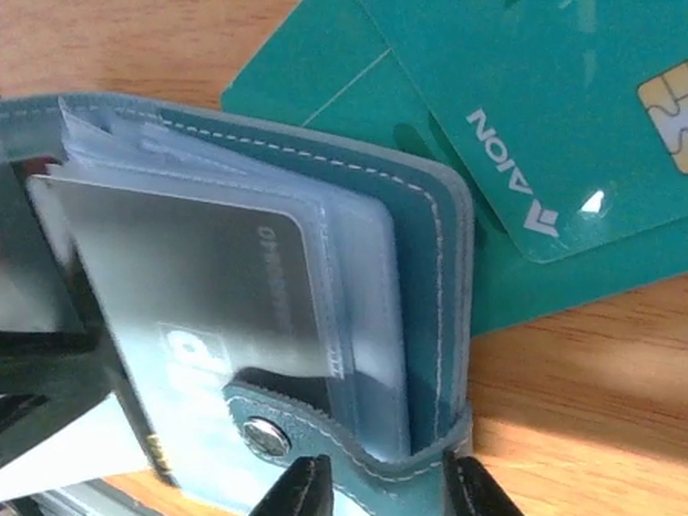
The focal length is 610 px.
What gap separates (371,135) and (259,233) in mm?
21

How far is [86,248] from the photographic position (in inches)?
4.42

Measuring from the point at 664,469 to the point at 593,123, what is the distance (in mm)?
55

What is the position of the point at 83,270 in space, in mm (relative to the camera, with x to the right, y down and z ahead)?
(-49, 2, 117)

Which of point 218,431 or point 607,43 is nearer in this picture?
point 607,43

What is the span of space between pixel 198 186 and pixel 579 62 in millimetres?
56

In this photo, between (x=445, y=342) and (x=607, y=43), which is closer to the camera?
(x=607, y=43)

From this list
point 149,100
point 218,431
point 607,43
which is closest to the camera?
point 607,43

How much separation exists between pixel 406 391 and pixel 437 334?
0.014 meters

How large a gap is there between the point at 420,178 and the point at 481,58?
0.054ft

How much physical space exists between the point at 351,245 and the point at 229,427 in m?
0.059

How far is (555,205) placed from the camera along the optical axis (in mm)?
73

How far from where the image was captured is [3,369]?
4.61 inches

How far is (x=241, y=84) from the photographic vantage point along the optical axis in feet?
0.309

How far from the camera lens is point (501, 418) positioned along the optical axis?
0.331 ft

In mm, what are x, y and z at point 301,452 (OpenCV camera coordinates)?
(-7, 34, 105)

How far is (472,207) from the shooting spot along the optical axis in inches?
3.11

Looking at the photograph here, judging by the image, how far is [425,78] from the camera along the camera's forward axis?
7.5 centimetres

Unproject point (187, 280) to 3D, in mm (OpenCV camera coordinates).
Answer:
(-26, 4, 103)

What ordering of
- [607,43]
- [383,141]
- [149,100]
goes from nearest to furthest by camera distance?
[607,43]
[383,141]
[149,100]

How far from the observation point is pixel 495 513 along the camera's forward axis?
0.070 m

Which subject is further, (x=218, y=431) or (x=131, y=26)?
(x=218, y=431)

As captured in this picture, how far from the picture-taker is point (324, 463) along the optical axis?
90 millimetres
